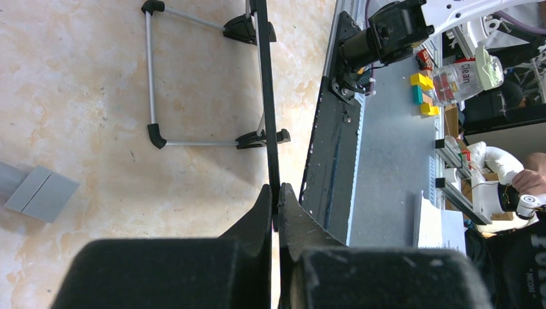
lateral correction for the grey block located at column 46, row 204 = 16 centimeters to the left
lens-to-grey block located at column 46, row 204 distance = 19 centimeters
